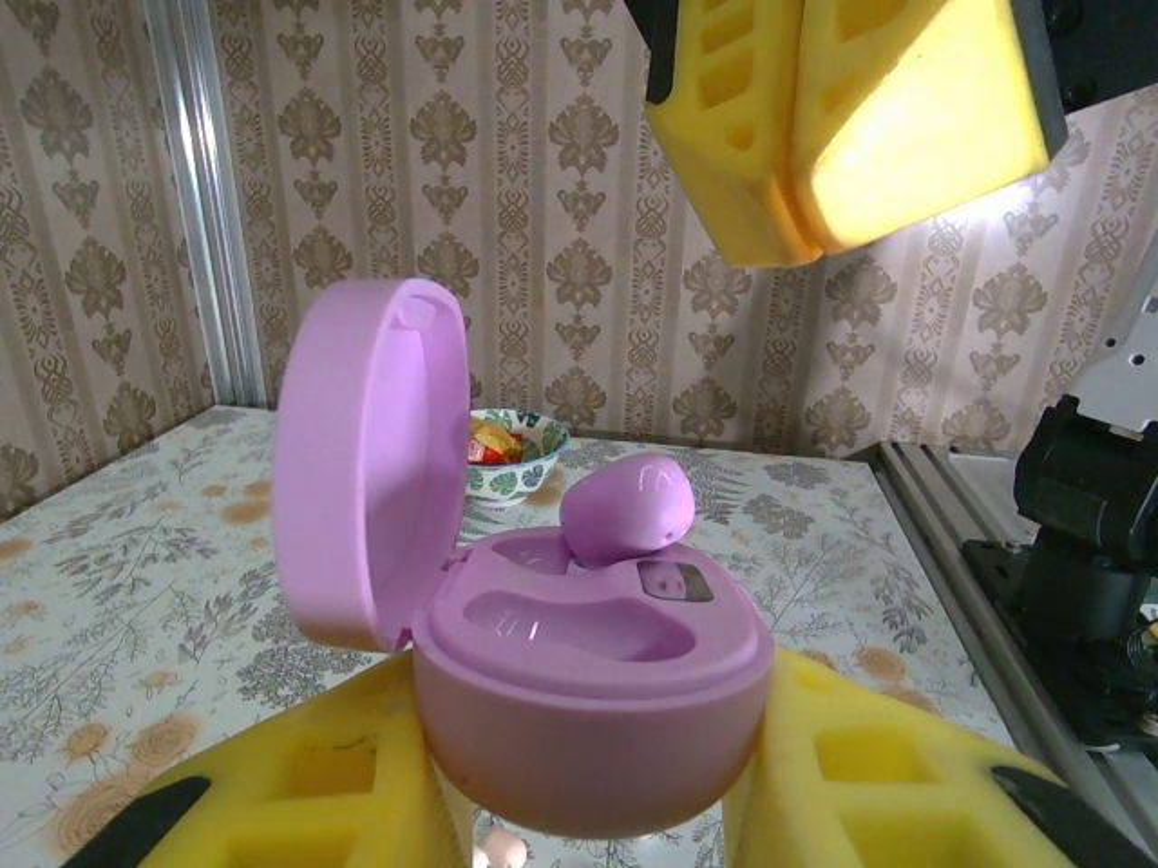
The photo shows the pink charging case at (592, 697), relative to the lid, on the right.
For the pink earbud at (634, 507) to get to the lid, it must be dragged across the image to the left.
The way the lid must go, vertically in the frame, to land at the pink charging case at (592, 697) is down.
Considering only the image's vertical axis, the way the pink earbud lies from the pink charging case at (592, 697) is up.
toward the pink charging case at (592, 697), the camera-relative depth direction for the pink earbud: closer
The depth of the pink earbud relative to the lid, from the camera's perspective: farther.
